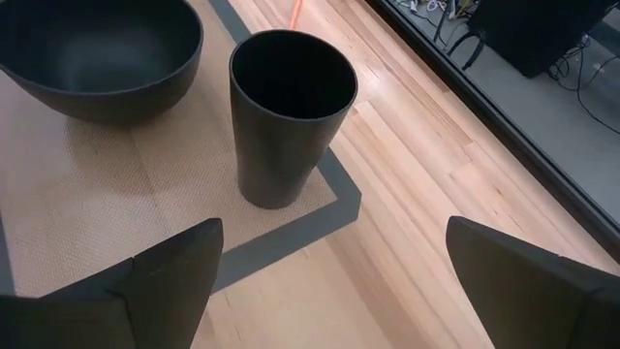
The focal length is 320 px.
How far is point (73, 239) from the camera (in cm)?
23.2
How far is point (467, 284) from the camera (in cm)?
9.5
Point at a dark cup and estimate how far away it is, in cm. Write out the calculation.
Position in the image: (294, 80)
Edges: (290, 31), (299, 192)
Span in pixels = √((299 - 290)² + (192 - 31)²) = 161 px
Actual span ≈ 12.0 cm
Distance from the camera = focal length · actual span / span in pixels = 320 · 12.0 / 161 = 23.9 cm
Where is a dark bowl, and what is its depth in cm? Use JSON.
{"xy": [100, 54], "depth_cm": 29.9}
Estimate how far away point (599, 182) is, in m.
1.61
